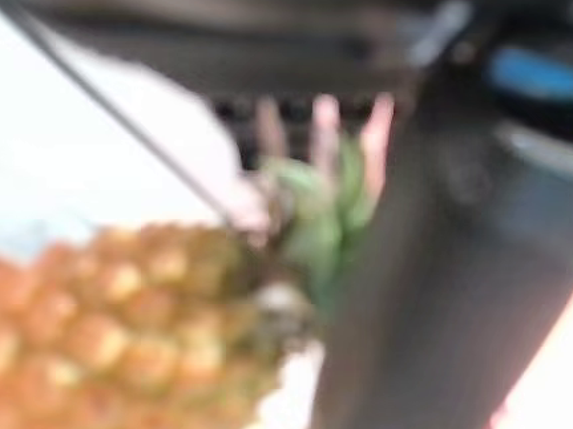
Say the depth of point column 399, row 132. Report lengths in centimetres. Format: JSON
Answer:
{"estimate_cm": 6.0}
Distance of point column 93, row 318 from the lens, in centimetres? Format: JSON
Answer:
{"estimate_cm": 14.1}
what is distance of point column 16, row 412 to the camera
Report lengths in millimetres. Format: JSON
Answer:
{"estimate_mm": 114}
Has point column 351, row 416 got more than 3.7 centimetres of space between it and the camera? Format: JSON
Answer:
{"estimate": true}
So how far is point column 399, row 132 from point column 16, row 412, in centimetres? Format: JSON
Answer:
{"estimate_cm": 12.1}
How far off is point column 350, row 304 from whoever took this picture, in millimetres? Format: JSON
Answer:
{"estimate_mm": 76}
